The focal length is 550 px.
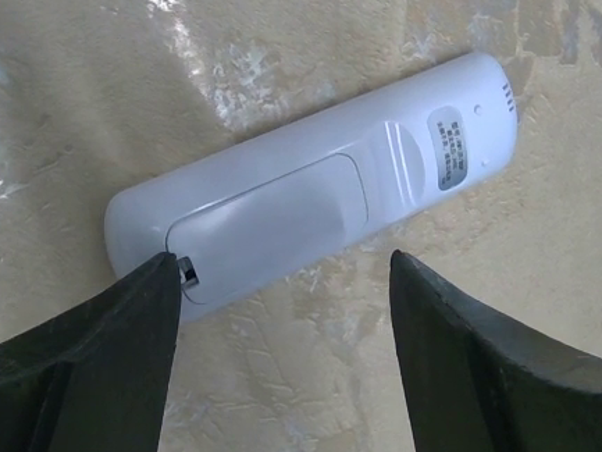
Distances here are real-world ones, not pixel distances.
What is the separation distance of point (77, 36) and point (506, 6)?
0.474ft

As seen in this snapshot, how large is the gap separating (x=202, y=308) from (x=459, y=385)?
0.09 m

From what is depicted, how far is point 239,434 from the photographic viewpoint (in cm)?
21.0

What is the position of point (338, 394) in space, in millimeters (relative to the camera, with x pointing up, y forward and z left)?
(-67, 223, -15)

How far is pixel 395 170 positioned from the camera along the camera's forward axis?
17.1 cm

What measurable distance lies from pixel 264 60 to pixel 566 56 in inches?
4.85

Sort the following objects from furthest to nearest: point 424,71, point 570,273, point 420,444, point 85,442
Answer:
point 570,273 → point 424,71 → point 420,444 → point 85,442

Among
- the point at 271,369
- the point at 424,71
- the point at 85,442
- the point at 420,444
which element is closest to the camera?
the point at 85,442

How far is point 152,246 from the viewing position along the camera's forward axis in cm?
14.9

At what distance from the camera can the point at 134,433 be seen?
10.4 cm

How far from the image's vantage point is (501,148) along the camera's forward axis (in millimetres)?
184

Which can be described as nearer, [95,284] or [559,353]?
[559,353]

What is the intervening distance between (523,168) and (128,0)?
0.16 m

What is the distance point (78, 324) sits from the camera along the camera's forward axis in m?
0.09

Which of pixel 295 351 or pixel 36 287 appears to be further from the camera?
pixel 295 351

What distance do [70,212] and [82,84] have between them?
3.7cm

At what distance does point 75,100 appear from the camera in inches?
5.82

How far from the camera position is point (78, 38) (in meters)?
0.14

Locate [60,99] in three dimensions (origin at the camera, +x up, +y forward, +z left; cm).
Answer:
(3.5, 14.6, 6.6)

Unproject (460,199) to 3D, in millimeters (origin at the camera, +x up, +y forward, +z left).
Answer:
(10, 213, -62)

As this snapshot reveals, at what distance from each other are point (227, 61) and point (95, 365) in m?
0.10

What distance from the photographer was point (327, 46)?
17.0 centimetres

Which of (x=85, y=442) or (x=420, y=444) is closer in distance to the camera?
(x=85, y=442)
